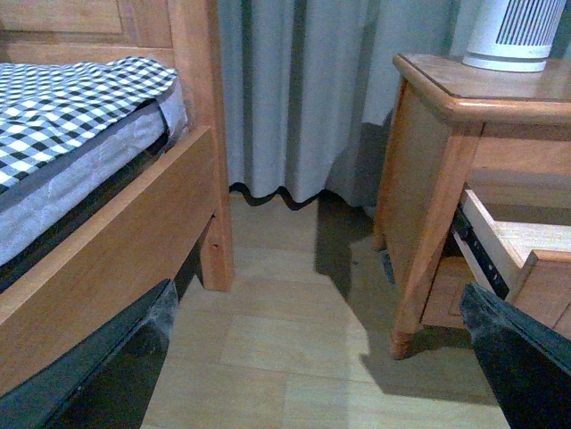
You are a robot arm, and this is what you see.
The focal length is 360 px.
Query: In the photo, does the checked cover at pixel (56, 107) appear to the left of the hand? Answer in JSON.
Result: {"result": true}
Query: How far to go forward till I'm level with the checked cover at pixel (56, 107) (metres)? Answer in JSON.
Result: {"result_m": 0.269}
